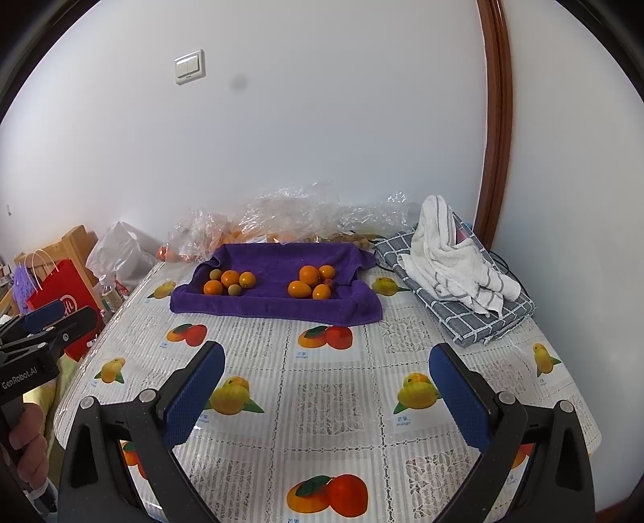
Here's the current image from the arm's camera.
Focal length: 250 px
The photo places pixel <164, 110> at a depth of 0.462 m.
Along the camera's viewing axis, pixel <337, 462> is 0.211 m out.
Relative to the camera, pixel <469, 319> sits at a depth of 0.349 m.
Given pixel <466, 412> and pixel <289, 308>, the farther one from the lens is pixel <289, 308>.
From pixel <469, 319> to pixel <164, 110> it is 0.867 m.
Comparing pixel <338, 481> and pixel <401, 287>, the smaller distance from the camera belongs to pixel <338, 481>.
